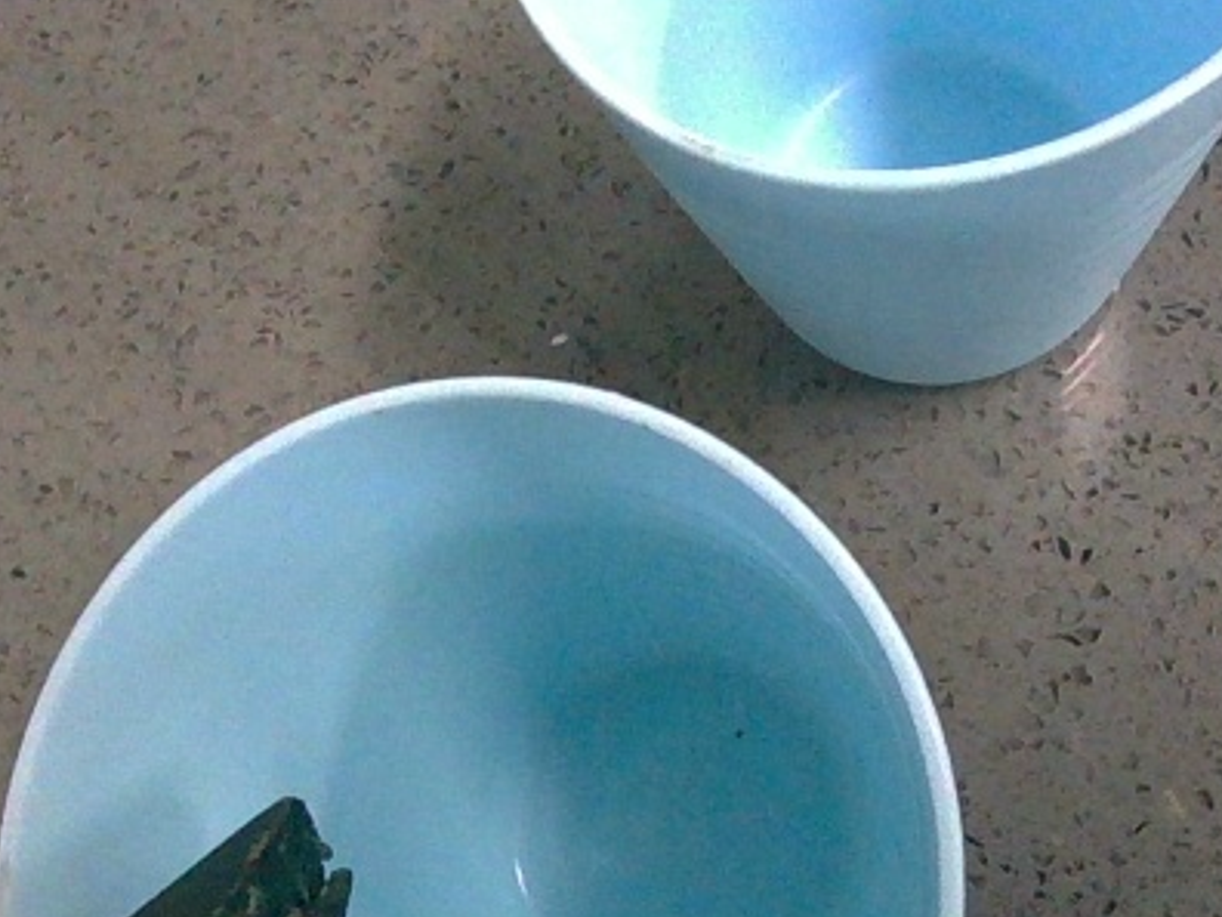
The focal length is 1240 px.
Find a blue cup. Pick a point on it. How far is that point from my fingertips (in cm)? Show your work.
Where the fingertips would meet: pixel (822, 818), depth ≈ 10.2 cm
Blue cup: pixel (597, 711), depth ≈ 17.3 cm
Forward = object depth - fingertip depth = 17.3 - 10.2 = 7.1 cm
Right of the fingertips ≈ -2.5 cm
Down from the fingertips ≈ 0.0 cm
Total distance = √(forward² + right² + down²) = √(7.1² + (-2.5)² + 0.0²) = 7.5 cm
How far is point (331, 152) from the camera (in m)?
0.203
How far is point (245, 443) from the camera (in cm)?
19.6
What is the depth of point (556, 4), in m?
0.112
